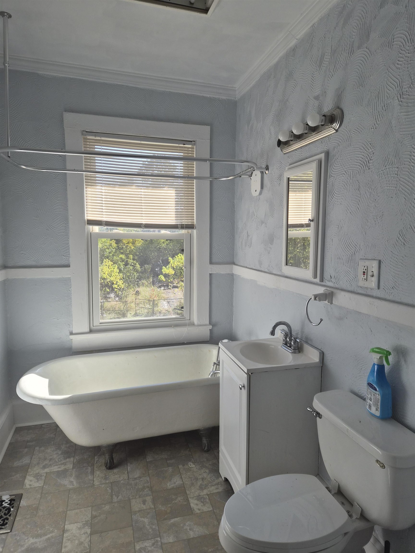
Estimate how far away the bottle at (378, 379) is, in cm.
148.6
